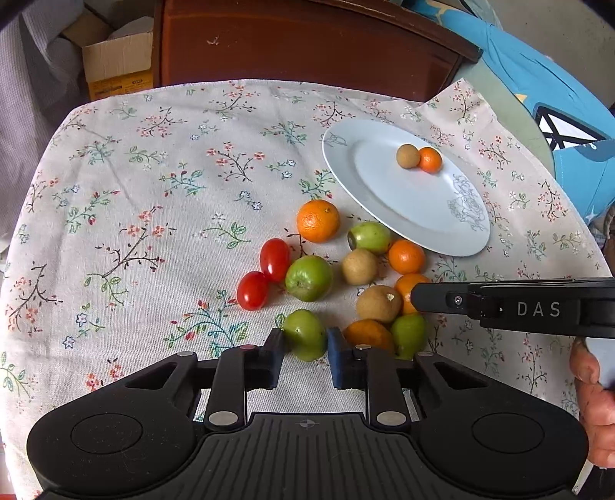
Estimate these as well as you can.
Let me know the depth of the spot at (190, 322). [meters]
0.16 meters

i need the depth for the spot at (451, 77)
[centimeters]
37 centimeters

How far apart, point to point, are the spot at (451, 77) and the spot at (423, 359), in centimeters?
50 centimeters

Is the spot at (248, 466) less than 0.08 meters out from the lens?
Yep

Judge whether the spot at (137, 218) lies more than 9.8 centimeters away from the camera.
Yep

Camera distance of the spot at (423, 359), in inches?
4 inches

